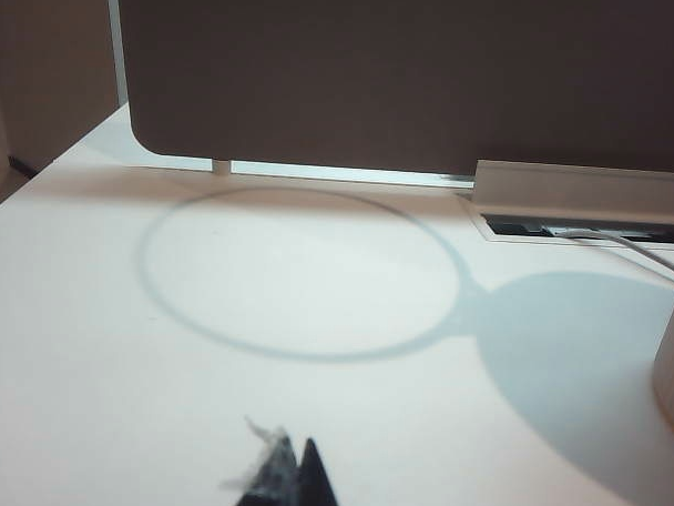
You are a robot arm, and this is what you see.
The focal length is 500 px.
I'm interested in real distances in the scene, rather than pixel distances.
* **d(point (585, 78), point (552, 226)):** 184 millimetres
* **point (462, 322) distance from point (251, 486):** 216 millimetres
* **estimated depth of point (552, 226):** 593 millimetres
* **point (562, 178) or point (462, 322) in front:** Point (462, 322)
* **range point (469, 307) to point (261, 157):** 338 millimetres
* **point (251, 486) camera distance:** 257 millimetres
